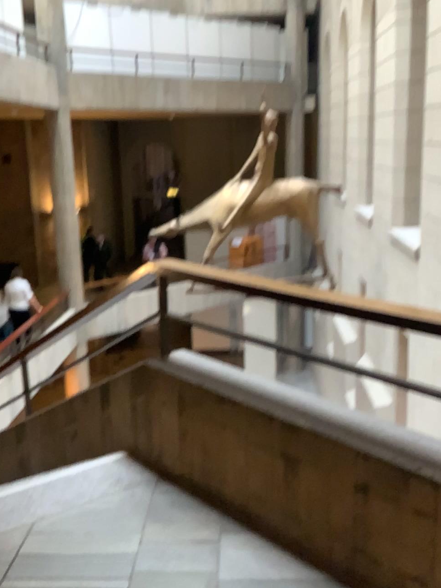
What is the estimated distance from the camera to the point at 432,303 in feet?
7.14

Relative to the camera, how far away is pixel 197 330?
10.6 ft

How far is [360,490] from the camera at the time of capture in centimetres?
242

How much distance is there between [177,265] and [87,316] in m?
0.89

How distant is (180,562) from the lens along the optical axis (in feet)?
8.23

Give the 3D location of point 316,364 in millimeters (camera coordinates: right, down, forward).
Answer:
(349, 256, 2666)

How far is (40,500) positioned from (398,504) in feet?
4.80

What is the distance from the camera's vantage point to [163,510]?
2879mm

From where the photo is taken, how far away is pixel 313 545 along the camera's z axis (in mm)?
2585

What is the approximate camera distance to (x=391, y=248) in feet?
7.75

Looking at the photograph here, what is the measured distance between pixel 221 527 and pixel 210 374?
2.02 ft

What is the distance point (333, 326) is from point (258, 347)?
48 cm

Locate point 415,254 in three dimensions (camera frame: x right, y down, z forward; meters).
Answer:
(0.60, -0.12, 2.26)

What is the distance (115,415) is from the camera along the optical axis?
12.3 ft

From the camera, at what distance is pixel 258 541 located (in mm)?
2639

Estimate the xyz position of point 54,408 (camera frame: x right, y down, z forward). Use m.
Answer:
(-1.00, 0.69, 4.36)
